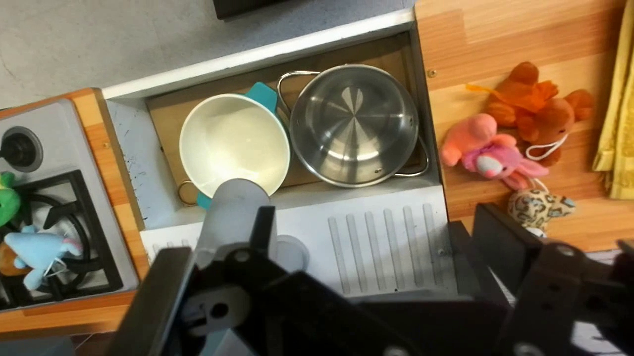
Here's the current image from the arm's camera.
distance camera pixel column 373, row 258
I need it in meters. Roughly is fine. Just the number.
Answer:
0.37
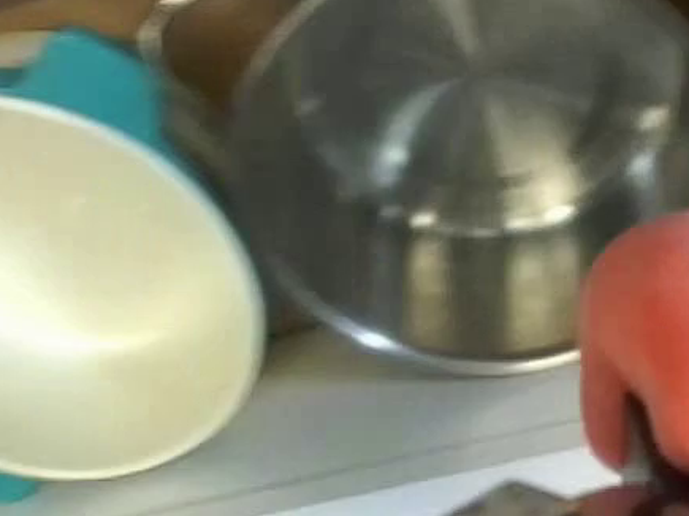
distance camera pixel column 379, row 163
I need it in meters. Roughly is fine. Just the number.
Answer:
0.33
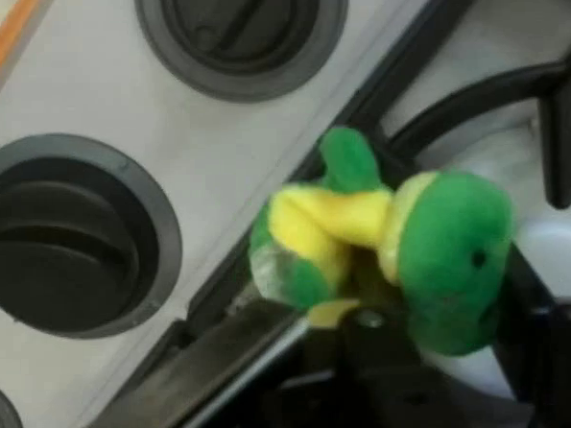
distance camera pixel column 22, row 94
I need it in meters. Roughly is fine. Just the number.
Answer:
0.18
